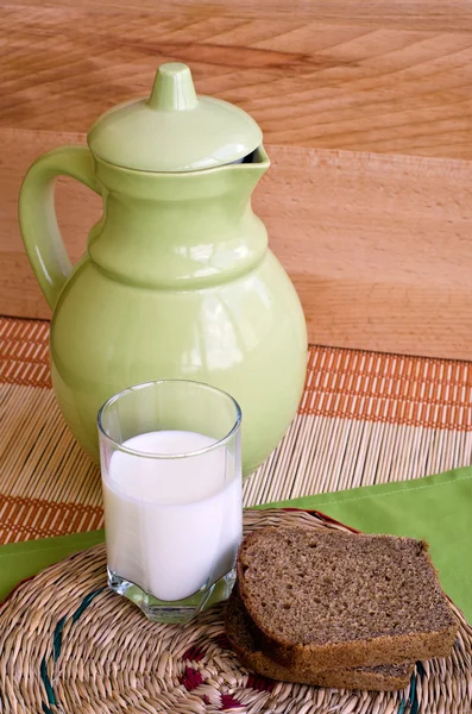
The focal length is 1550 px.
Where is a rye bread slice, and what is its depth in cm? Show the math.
Location: (343, 597)
Opposite edges: (238, 576), (457, 624)
Apparent size = √((457 - 238)² + (624 - 576)²) = 224 px
True size ≈ 11.2 cm
Depth = focal length · true size / apparent size = 1550 · 11.2 / 224 = 77.5 cm
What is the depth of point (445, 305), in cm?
108.1
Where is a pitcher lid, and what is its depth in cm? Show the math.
Location: (174, 129)
Opposite edges: (89, 131), (258, 126)
Apparent size = √((258 - 89)² + (131 - 126)²) = 169 px
True size ≈ 8.8 cm
Depth = focal length · true size / apparent size = 1550 · 8.8 / 169 = 80.7 cm
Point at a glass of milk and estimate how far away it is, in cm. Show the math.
Location: (172, 496)
Opposite edges: (170, 380), (175, 620)
Apparent size = √((175 - 170)² + (620 - 380)²) = 240 px
True size ≈ 12.2 cm
Depth = focal length · true size / apparent size = 1550 · 12.2 / 240 = 78.8 cm
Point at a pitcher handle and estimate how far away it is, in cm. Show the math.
Location: (45, 214)
Opposite edges: (50, 306), (61, 146)
Apparent size = √((61 - 50)² + (306 - 146)²) = 160 px
True size ≈ 9.2 cm
Depth = focal length · true size / apparent size = 1550 · 9.2 / 160 = 89.1 cm
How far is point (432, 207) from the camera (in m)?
1.042
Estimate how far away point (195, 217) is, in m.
0.816
